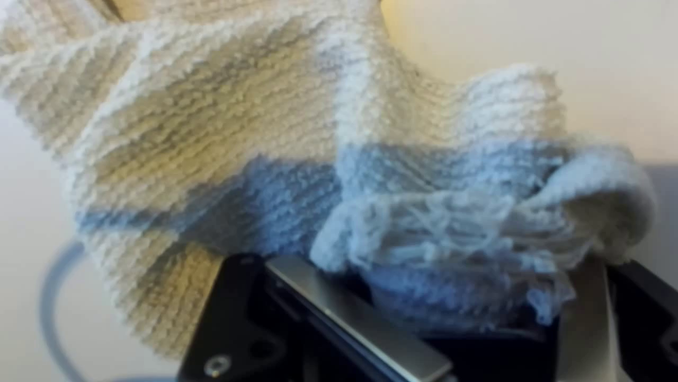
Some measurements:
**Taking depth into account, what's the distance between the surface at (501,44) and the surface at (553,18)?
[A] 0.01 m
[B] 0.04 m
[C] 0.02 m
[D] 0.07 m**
[C]

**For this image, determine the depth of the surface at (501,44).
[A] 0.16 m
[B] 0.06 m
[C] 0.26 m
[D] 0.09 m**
[A]

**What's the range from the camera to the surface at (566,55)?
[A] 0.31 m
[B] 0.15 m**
[B]

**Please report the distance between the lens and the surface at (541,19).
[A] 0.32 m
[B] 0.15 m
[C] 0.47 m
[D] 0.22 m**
[B]

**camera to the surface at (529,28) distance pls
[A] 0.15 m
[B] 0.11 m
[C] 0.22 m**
[A]

